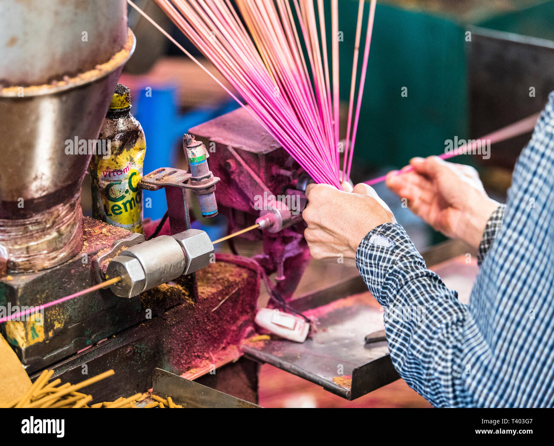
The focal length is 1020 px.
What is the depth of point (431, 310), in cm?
112.5
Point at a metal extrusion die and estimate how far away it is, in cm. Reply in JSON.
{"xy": [159, 261], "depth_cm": 119.7}
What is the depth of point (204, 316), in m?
1.382
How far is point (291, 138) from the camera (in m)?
1.350
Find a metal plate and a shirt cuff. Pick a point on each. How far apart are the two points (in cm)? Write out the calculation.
Metal plate: at (350, 331), depth ≈ 147.6 cm
Shirt cuff: at (385, 258), depth ≈ 118.5 cm
Difference across the image ≈ 11.7 cm
Depth difference = 147.6 − 118.5 = 29.1 cm
Straight-line distance = √(difference across the image² + depth difference²) = √(11.7² + 29.1²) = 31.4 cm
